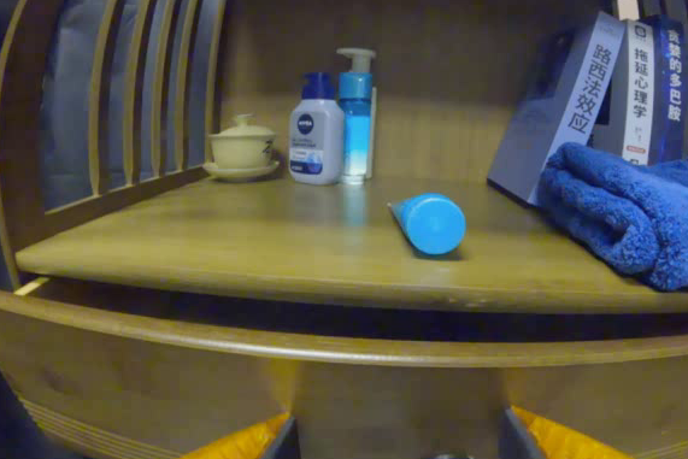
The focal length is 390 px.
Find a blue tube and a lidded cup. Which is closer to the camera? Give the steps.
Blue tube: pixel (429, 223), depth ≈ 20.5 cm
Lidded cup: pixel (242, 145), depth ≈ 38.3 cm
Depths: 20.5 < 38.3
Answer: blue tube
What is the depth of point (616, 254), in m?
0.201
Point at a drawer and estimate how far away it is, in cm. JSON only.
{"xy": [393, 383], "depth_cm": 13.7}
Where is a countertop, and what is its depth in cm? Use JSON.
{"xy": [297, 256], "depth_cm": 20.0}
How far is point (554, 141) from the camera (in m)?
0.332
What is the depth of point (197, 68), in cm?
37.0
